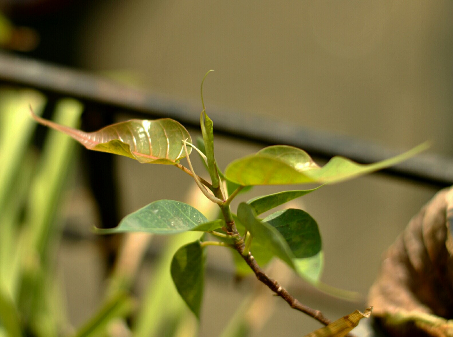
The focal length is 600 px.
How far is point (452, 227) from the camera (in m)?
0.300
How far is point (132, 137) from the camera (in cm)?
26.8
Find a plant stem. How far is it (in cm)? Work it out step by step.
Position in the image: (263, 275)
Endpoints: (219, 205), (324, 324)
Apparent size = √((324 - 219)² + (324 - 205)²) = 159 px
Physical size ≈ 6.8 cm
Distance = focal length × physical size / apparent size = 600 × 6.8 / 159 = 25.7 cm
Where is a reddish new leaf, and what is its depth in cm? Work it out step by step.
Position in the image: (133, 139)
Endpoints: (35, 119), (190, 141)
Apparent size = √((190 - 35)² + (141 - 119)²) = 157 px
Physical size ≈ 6.9 cm
Distance = focal length × physical size / apparent size = 600 × 6.9 / 157 = 26.4 cm
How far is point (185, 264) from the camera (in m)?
0.279
